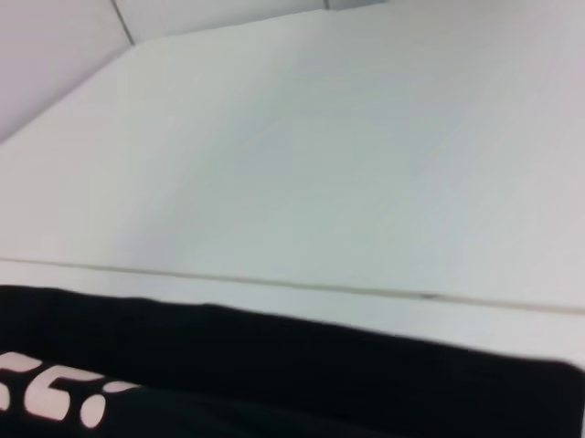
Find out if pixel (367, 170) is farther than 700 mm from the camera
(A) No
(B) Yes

(A)

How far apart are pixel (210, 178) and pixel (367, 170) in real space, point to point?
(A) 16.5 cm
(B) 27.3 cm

(A)

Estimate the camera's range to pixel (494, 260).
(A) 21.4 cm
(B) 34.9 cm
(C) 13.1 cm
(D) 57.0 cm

(B)

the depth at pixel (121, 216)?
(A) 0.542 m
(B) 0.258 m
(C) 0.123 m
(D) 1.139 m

(A)

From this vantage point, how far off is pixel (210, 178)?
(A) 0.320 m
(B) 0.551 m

(B)

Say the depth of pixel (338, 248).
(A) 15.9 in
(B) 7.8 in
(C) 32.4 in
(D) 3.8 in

(A)

